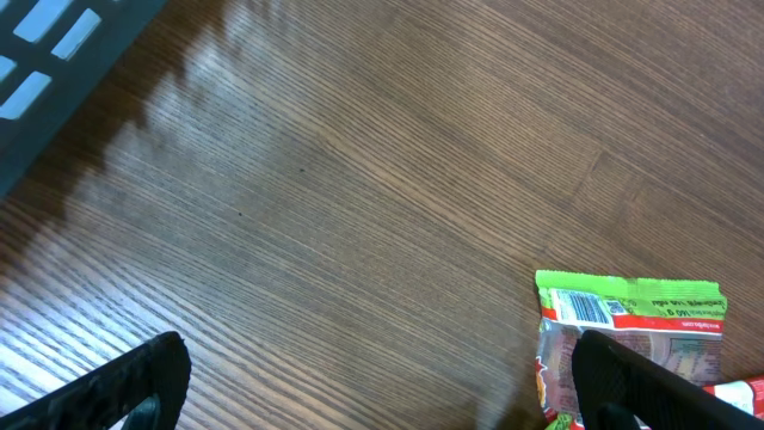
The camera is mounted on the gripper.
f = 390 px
- From the camera, how far is the barcode label at [579, 306]? Report lengths in millimeters. Number only.
= 255
- I'm wondering whether the barcode label at [579, 306] is less wide than 42 millimetres. Answer yes or no.
= Yes
